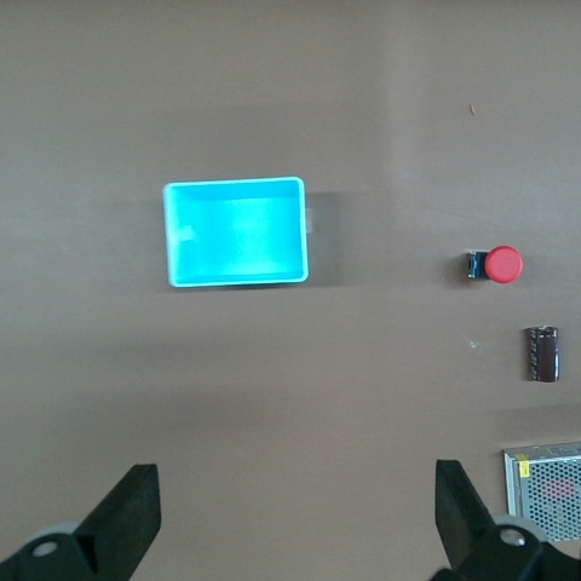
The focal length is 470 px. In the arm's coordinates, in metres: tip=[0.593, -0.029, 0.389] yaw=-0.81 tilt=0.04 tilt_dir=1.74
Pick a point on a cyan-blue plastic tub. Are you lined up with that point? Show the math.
Cyan-blue plastic tub: at (237, 230)
Where the gripper would land: (331, 324)
Offset right in the image ≈ -0.108 m
Offset up in the image ≈ 0.114 m
Image right, in the arm's axes = (cos(yaw), sin(yaw)) = (cos(-0.81), sin(-0.81)) = (0.689, -0.724)
Image up, in the arm's axes = (-sin(yaw), cos(yaw)) = (0.724, 0.689)
Move = offset right · image right + offset up · image up = -0.108 · (0.689, -0.724) + 0.114 · (0.724, 0.689) = (0.008, 0.157) m
Target = tip + move = (0.593, -0.029) + (0.008, 0.157) = (0.601, 0.128) m
Length of the move = √(0.008² + 0.157²) = 0.157 m
Lined up (within 0.02 m)? 0.157 ≥ 0.02, so no
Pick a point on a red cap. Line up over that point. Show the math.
Red cap: at (504, 265)
Where the gripper would land: (331, 324)
Offset right in the image ≈ 0.179 m
Offset up in the image ≈ 0.067 m
Image right, in the arm's axes = (cos(yaw), sin(yaw)) = (cos(-0.81), sin(-0.81)) = (0.689, -0.724)
Image up, in the arm's axes = (-sin(yaw), cos(yaw)) = (0.724, 0.689)
Move = offset right · image right + offset up · image up = 0.179 · (0.689, -0.724) + 0.067 · (0.724, 0.689) = (0.172, -0.083) m
Target = tip + move = (0.593, -0.029) + (0.172, -0.083) = (0.765, -0.112) m
Length of the move = √(0.172² + (-0.083)²) = 0.191 m
Already lined up (within 0.02 m)? 0.191 ≥ 0.02, so no
